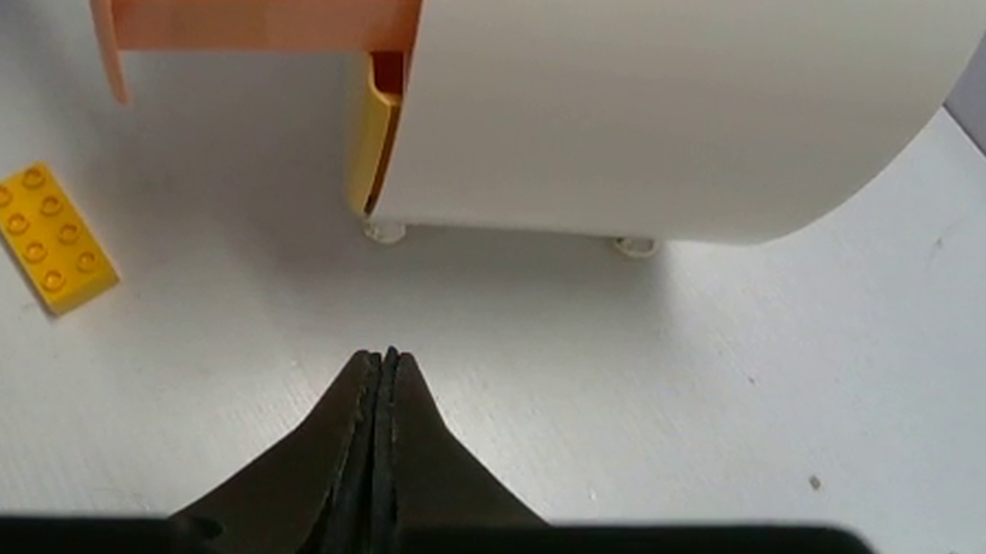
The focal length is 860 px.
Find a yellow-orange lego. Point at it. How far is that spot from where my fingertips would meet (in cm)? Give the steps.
Where the fingertips would meet: at (382, 373), depth ~ 14.9 cm
Yellow-orange lego: at (47, 233), depth ~ 37.8 cm
Forward = object depth - fingertip depth = 37.8 - 14.9 = 22.9 cm
Right of the fingertips ~ -15.8 cm
Down from the fingertips ~ -3.6 cm
Straight-line distance = sqrt(forward**2 + right**2 + down**2) = sqrt(22.9**2 + (-15.8)**2 + (-3.6)**2) = 28.1 cm
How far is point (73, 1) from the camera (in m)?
0.443
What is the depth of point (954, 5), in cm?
23.7
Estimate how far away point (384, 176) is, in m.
0.281
